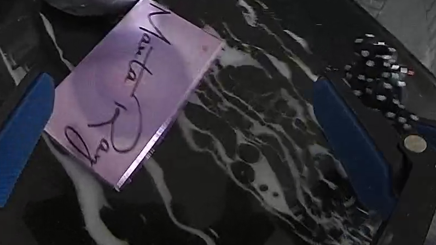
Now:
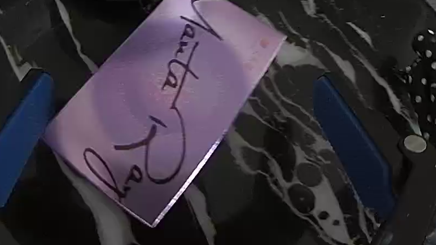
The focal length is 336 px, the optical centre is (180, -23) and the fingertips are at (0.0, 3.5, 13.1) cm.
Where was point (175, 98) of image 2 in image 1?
[134, 88]
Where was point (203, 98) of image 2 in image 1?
[156, 89]
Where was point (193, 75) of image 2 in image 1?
[148, 71]
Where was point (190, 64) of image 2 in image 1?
[145, 63]
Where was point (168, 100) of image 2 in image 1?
[129, 90]
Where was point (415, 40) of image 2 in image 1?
[353, 43]
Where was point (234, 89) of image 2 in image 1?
[180, 83]
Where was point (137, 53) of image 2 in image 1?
[105, 55]
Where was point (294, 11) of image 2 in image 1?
[236, 21]
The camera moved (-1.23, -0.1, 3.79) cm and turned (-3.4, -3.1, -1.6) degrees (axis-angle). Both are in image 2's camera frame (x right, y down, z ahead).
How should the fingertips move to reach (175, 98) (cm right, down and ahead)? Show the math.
Match in image 1: (134, 88)
Lens distortion: small
Corrected for the turn = (134, 88) rotated by (3.4, 3.1, 1.6) degrees = (150, 65)
Shift in y = 65 - 98 = -33 px
Pixels from centre = 65 - (-23) = 88 px
Depth = (focal length × move down - pixels from centre × move ahead) / shift = (336 × (-0.1) - 88 × 3.79) / (-33) = (-33.6 - 333.52) / (-33) = -367.12 / (-33) = 11.1 cm
Right of the camera ≈ -0.2 cm
Down from the camera ≈ 4.2 cm
Offset = (right, down, depth) - fingertips = (-0.2, 4.2, 11.1) - (0.0, 3.5, 13.1) = (-0.2, 0.7, -2.0) cm
Between the fingers? yes
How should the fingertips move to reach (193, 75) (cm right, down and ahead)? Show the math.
Match in image 1: (148, 71)
Lens distortion: small
Corrected for the turn = (148, 71) rotated by (3.4, 3.1, 1.6) degrees = (164, 49)
Shift in x = 164 - 193 = -29 px
Pixels from centre = 164 - 180 = -16 px
Depth = (focal length × move right - pixels from centre × move ahead) / shift = (336 × (-1.23) - (-16) × 3.79) / (-29) = (-413.28 - (-60.64)) / (-29) = -352.64 / (-29) = 12.2 cm
Right of the camera = (x - centre x) × depth / focal length = (193 - 180) × 12.2 / 336 = 0.5 cm
Down from the camera = (y - centre y) × depth / focal length = (75 - (-23)) × 12.2 / 336 = 3.6 cm
Offset = (right, down, depth) - fingertips = (0.5, 3.6, 12.2) - (0.0, 3.5, 13.1) = (0.5, 0.1, -0.9) cm
Between the fingers? yes
